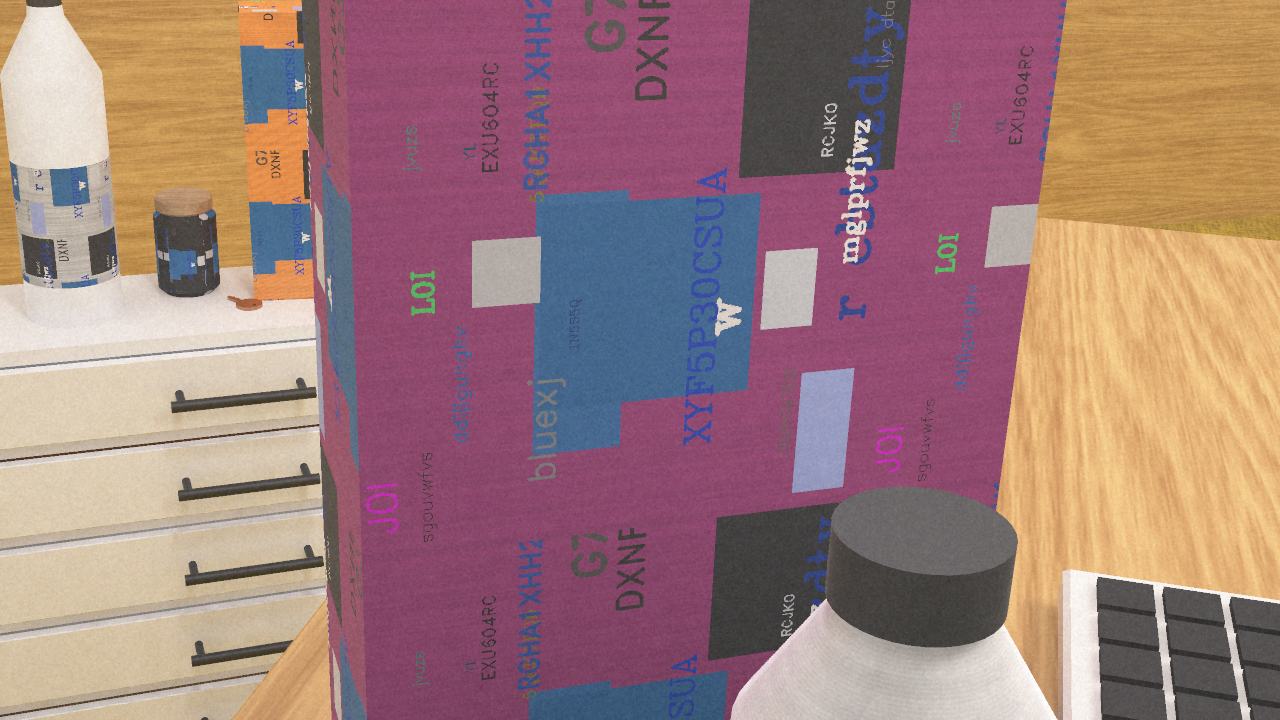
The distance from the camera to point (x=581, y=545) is 34.3 centimetres.
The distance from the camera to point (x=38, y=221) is 147.1 centimetres.
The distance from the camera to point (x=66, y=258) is 148.5 centimetres.
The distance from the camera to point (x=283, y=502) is 159.1 centimetres.
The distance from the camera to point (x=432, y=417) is 32.0 centimetres.
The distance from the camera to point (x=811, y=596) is 36.8 centimetres.
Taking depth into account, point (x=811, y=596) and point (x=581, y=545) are 5.9 centimetres apart.
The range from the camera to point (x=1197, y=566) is 52.3 centimetres.
